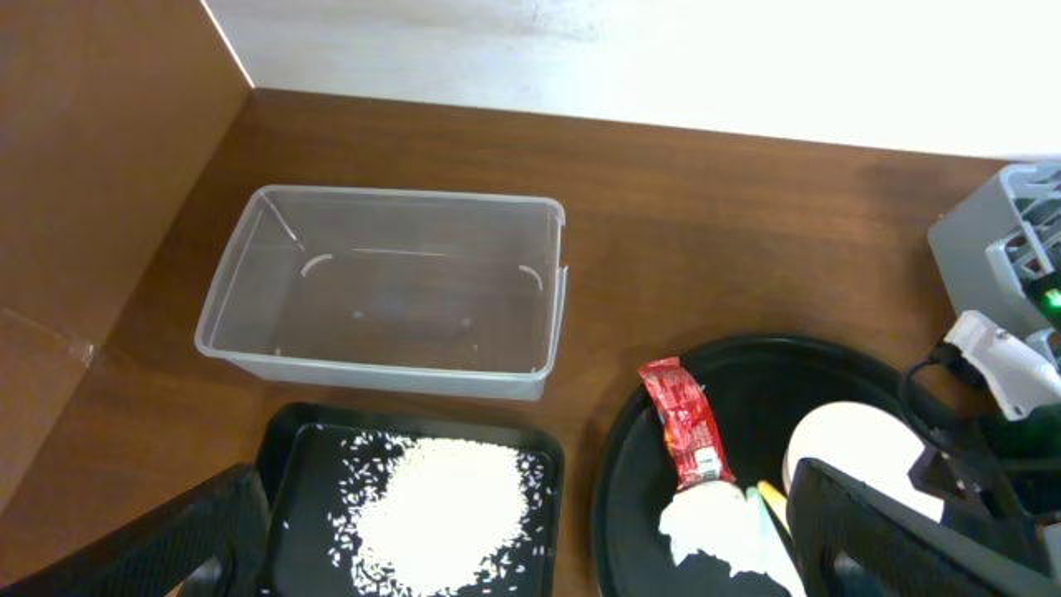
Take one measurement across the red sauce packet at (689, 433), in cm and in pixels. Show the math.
Actual span: about 11.3 cm
Edge pixels: (664, 359), (705, 480)
Span in the image = sqrt((705 - 664)^2 + (480 - 359)^2) = 128 px
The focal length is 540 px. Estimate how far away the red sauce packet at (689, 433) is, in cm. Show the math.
Distance from the camera = focal length * actual span / span in the image = 540 * 11.3 / 128 = 47.7 cm
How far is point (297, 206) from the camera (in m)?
0.558
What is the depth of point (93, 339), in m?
0.561
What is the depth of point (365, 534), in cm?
47.2
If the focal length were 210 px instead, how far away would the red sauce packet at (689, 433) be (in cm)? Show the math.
Distance from the camera = focal length * actual span / span in the image = 210 * 11.3 / 128 = 18.5 cm
